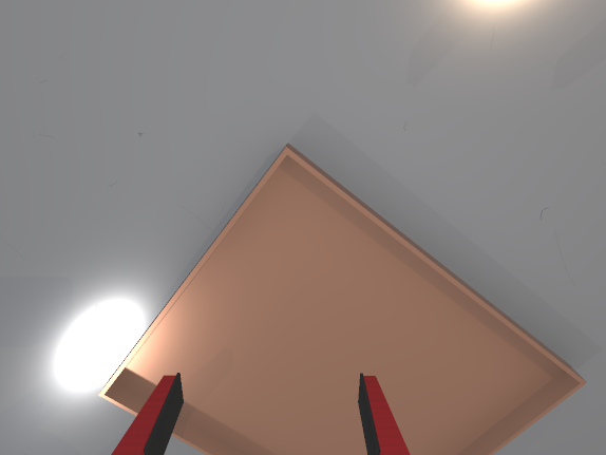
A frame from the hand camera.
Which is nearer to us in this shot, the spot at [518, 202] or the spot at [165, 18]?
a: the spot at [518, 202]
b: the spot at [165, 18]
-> b
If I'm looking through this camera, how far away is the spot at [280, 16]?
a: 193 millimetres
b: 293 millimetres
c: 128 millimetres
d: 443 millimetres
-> a
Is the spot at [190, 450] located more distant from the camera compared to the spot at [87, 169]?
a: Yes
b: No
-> a
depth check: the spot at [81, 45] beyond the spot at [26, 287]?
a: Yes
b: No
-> b
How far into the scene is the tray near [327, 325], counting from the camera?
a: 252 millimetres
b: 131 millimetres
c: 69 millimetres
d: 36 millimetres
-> a
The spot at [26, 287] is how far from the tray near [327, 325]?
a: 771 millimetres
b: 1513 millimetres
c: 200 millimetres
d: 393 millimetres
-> c
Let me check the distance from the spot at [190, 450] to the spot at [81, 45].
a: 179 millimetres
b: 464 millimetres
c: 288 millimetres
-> c
